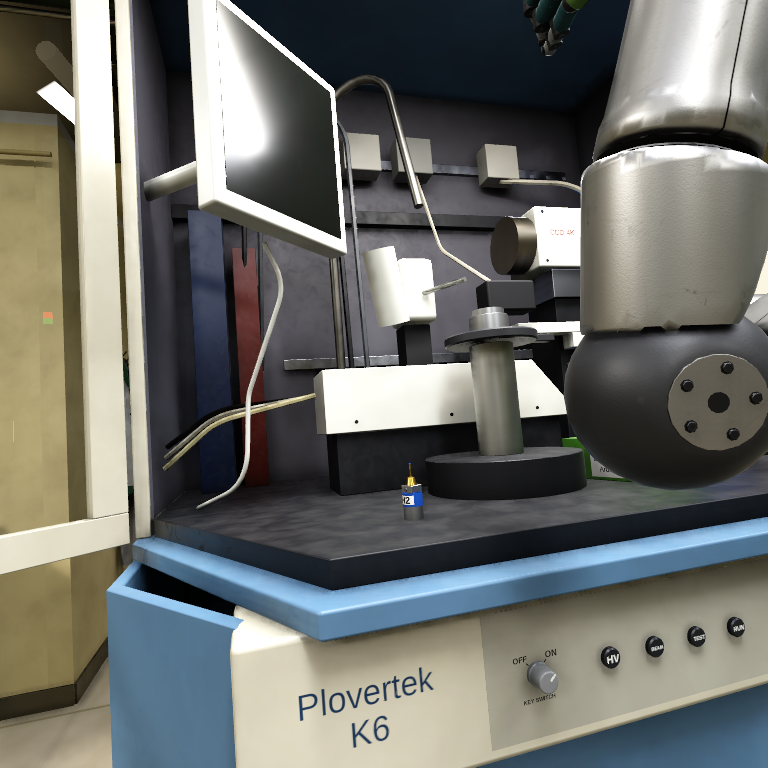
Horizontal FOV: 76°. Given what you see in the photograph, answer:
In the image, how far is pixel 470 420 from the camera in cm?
102.4

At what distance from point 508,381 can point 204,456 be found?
29.16 inches

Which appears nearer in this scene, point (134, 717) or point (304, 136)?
point (134, 717)

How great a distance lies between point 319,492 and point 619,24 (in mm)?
1464

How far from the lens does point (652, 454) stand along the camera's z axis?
0.215m

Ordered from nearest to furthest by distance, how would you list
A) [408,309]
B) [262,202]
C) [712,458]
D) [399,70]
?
[712,458], [262,202], [408,309], [399,70]

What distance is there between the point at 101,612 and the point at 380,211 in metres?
2.571

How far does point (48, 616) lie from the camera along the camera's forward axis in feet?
7.217

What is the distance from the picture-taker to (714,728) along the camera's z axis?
62.7 centimetres

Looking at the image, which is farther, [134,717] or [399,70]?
[399,70]

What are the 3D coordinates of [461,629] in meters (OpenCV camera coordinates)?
(0.080, 0.254, 0.510)

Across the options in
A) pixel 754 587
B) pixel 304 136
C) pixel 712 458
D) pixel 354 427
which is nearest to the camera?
pixel 712 458

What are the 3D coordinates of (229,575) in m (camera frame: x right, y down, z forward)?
(-0.184, 0.228, 0.586)

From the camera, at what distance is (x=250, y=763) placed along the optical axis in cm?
44.6

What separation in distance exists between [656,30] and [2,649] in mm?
2931

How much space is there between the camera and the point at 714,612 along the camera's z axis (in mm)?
594

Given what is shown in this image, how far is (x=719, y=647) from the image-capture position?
0.591 meters

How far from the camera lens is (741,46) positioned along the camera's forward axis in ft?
0.661

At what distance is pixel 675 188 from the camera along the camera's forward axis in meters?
0.204

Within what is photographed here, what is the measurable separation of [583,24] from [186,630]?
165.2 centimetres

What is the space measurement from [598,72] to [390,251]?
1.126 m

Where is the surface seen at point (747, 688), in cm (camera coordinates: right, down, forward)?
(44.1, 36.9, 59.8)

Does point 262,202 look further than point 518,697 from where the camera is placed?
Yes
